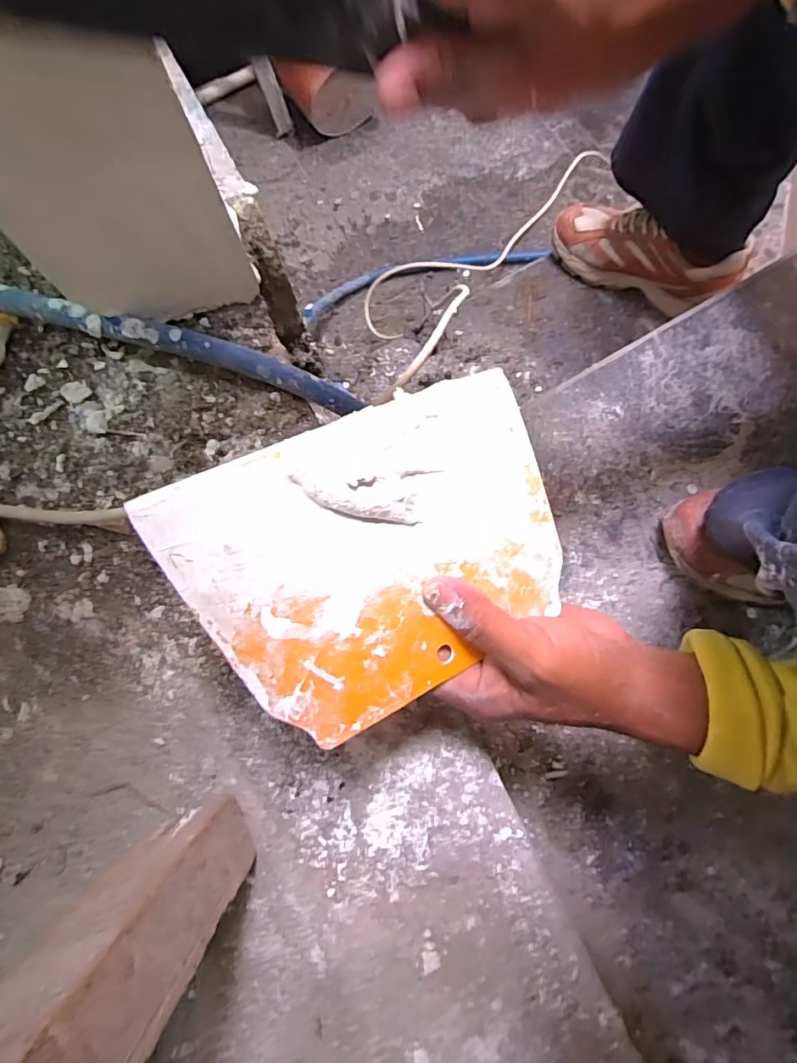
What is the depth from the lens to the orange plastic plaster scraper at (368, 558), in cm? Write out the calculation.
Edge pixels: (178, 596), (536, 458)
True span across the view ≈ 20.0 cm
Span in pixels = sqrt((536 - 178)^2 + (596 - 458)^2) = 384 px
Focal length ≈ 490 px
Depth = focal length * true span / span in pixels = 490 * 20.0 / 384 = 25.5 cm
